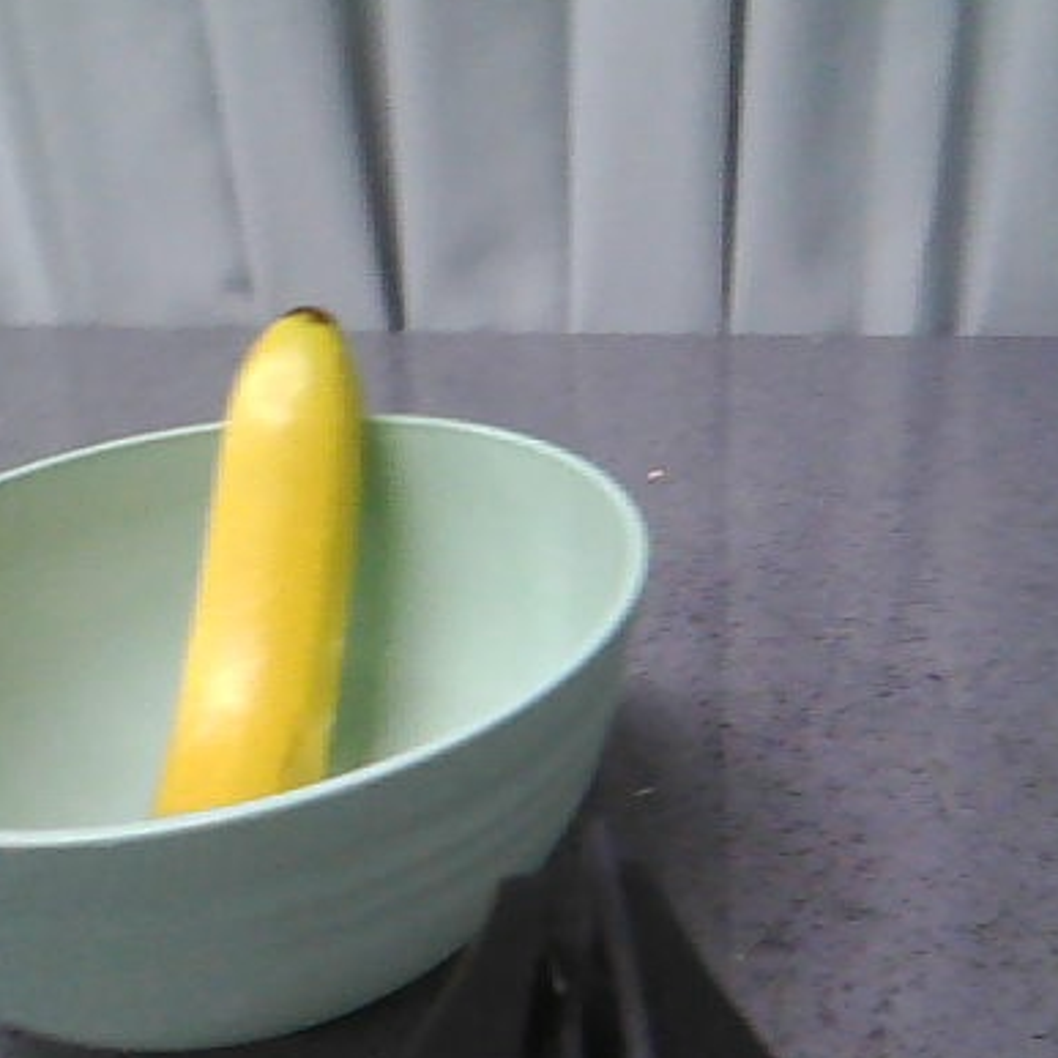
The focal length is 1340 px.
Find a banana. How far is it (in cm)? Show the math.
Location: (261, 693)
Edges: (202, 555), (350, 581)
Size in the image = sqrt((350 - 202)^2 + (581 - 555)^2) = 150 px
True size ≈ 3.9 cm
Distance from the camera = focal length * true size / size in the image = 1340 * 3.9 / 150 = 34.8 cm
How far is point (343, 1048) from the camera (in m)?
0.31
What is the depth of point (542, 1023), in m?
0.09
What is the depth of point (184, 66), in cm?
75.0
